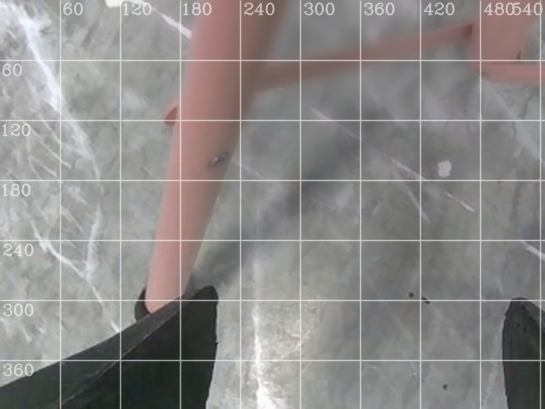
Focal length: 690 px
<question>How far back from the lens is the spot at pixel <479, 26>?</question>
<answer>In camera coordinates, the spot at pixel <479, 26> has a depth of 253 mm.</answer>
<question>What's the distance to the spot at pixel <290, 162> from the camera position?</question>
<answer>Relative to the camera, the spot at pixel <290, 162> sits at a depth of 291 mm.</answer>
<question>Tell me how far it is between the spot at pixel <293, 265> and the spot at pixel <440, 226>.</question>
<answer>distance from the spot at pixel <293, 265> to the spot at pixel <440, 226> is roughly 63 mm</answer>
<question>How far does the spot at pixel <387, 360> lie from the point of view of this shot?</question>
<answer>The camera sees the spot at pixel <387, 360> at a depth of 275 mm.</answer>
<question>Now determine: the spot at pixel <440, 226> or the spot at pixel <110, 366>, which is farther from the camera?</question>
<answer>Comparing the spot at pixel <110, 366> and the spot at pixel <440, 226>, the more distant object is the spot at pixel <440, 226>.</answer>
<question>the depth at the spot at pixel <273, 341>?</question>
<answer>The z-distance from the camera to the spot at pixel <273, 341> is 285 mm.</answer>
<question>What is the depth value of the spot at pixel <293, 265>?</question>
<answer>In camera coordinates, the spot at pixel <293, 265> has a depth of 286 mm.</answer>
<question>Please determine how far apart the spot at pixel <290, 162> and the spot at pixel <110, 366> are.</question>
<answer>The 3D distance between the spot at pixel <290, 162> and the spot at pixel <110, 366> comes to 196 mm.</answer>
